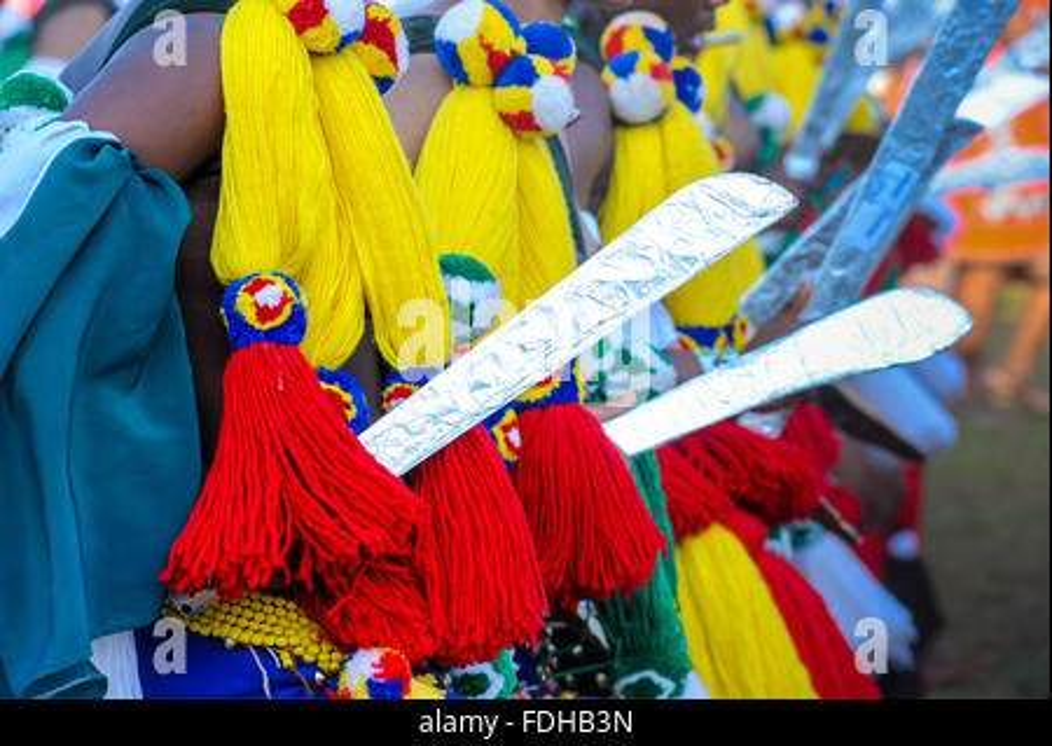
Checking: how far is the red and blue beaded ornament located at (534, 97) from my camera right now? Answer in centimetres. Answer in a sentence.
It's about 172 cm away.
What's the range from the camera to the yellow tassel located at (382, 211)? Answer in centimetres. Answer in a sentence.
That's 155 cm.
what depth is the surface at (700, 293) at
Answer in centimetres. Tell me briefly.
About 215 cm.
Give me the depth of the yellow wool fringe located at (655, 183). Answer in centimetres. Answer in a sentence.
The yellow wool fringe located at (655, 183) sits about 207 cm away.
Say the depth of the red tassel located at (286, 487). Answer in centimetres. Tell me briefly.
145 cm from the camera.
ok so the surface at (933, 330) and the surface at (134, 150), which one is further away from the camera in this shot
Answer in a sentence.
It would be the surface at (933, 330).
